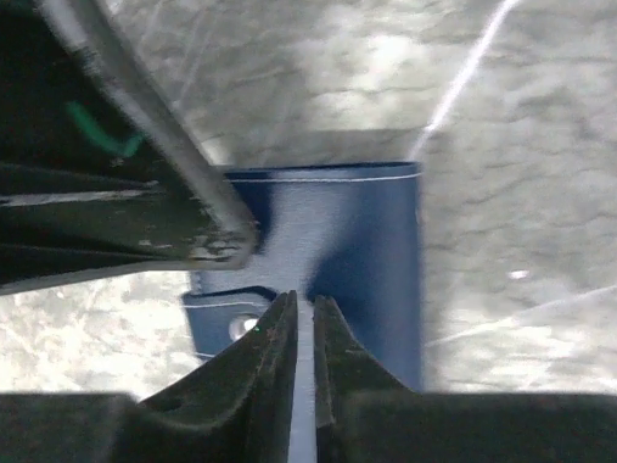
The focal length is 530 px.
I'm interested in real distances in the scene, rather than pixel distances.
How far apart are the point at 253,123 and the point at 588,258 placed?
0.11 meters

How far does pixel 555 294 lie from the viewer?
16.4cm

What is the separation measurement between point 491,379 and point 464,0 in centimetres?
12.1

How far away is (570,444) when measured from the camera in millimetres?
31

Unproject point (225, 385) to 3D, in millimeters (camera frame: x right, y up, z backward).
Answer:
(-13, -24, -83)

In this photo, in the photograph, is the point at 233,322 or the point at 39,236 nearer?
the point at 39,236

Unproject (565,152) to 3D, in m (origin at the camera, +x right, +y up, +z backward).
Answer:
(0.075, 0.023, -0.152)

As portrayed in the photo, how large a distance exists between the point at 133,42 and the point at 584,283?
16.4 centimetres

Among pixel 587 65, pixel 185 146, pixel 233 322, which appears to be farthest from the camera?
pixel 233 322

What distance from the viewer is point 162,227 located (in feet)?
0.44

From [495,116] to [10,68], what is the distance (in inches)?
4.85

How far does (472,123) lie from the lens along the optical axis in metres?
0.16

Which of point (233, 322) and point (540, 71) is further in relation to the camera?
point (233, 322)

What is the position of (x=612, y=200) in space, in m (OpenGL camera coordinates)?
(0.089, 0.009, -0.152)

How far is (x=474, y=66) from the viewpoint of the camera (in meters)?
0.15

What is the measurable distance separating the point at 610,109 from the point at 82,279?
14.8 cm

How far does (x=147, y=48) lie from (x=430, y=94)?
0.306 ft

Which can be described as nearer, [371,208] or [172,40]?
[371,208]

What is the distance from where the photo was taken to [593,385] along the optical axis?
0.555 ft

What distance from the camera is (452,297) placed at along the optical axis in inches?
6.81

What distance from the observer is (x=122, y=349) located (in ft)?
0.70

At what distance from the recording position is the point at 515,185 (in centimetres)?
15.8

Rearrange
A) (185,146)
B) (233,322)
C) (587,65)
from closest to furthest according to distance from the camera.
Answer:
1. (185,146)
2. (587,65)
3. (233,322)
